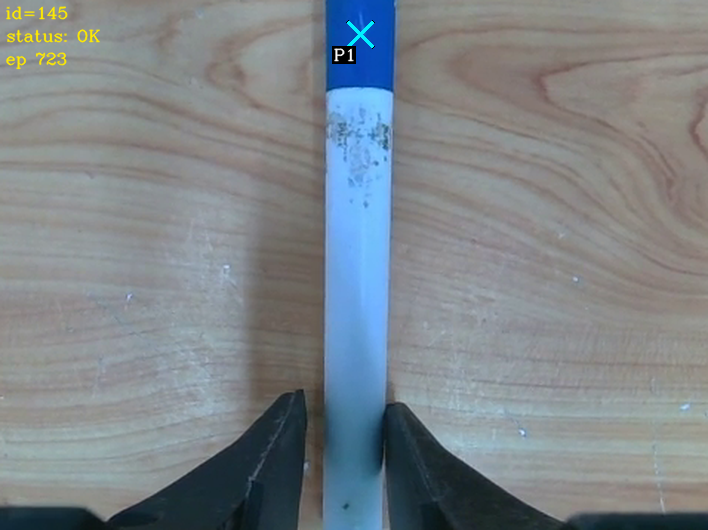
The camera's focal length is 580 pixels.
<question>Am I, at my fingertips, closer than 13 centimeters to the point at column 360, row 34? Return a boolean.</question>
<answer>true</answer>
